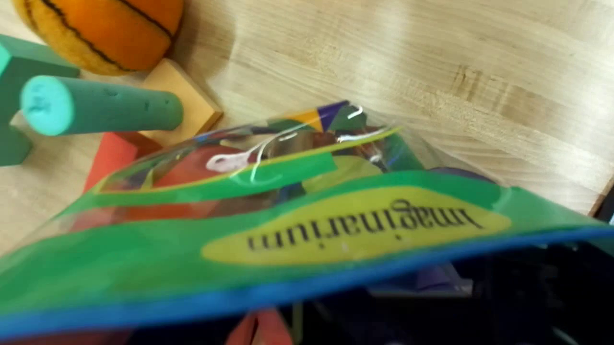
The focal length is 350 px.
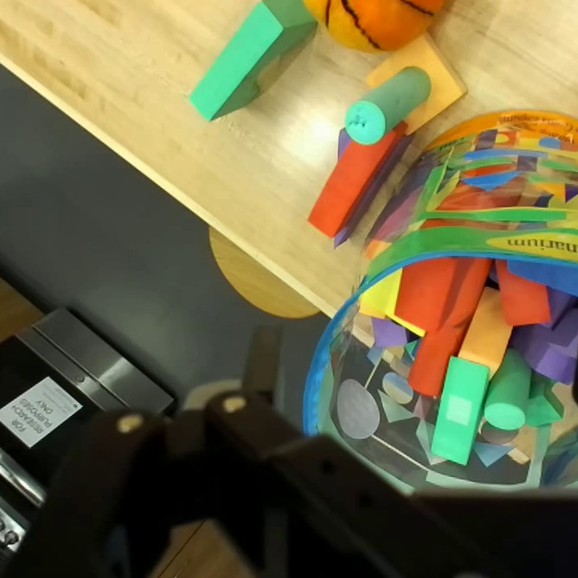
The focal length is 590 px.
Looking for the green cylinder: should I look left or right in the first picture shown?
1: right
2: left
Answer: 2
